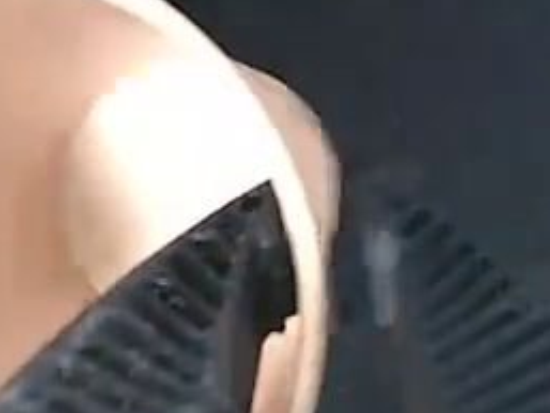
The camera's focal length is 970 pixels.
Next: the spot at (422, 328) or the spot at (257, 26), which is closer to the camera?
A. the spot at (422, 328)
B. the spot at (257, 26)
A. the spot at (422, 328)

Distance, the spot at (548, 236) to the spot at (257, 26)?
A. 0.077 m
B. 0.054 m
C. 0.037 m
A. 0.077 m

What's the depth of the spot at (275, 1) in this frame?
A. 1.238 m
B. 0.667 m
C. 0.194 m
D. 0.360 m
C. 0.194 m

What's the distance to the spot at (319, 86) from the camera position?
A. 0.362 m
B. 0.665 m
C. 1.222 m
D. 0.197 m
D. 0.197 m

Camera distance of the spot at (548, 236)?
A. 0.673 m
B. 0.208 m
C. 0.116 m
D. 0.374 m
B. 0.208 m

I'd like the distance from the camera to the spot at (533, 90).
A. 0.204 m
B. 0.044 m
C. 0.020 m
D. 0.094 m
A. 0.204 m

